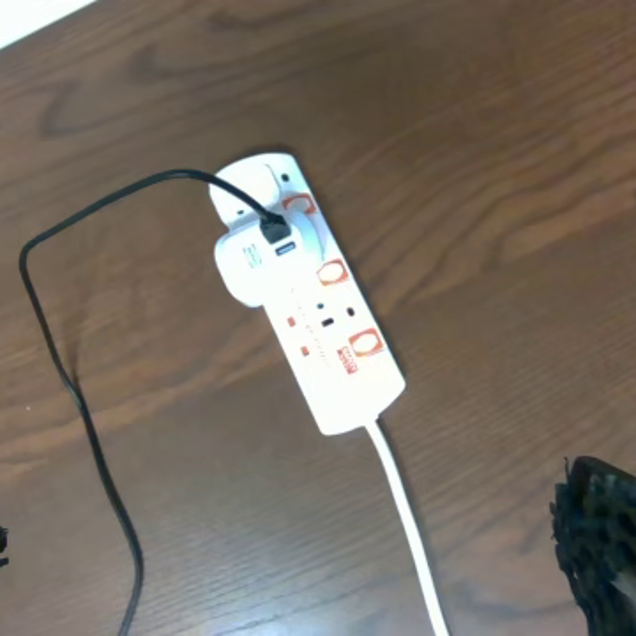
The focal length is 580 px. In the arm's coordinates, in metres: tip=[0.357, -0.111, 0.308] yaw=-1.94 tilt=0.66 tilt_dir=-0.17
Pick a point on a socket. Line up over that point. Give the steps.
Socket: pixel (310, 322)
Going straight down, the gripper lands at: (322, 459)
Error right in the image: about -0.006 m
Error up in the image: about 0.093 m
Image right, in the arm's axes = (cos(yaw), sin(yaw)) = (cos(-1.94), sin(-1.94)) = (-0.361, -0.933)
Image up, in the arm's axes = (-sin(yaw), cos(yaw)) = (0.933, -0.361)
Move = error right * image right + error up * image up = -0.006 * (-0.361, -0.933) + 0.093 * (0.933, -0.361) = (0.089, -0.028) m
New position = tip + move = (0.357, -0.111) + (0.089, -0.028) = (0.446, -0.139) m
Length of the move = sqrt(0.089^2 + (-0.028)^2) = 0.093 m
Lined up before the move (within 0.02 m)? 0.093 >= 0.02, so no
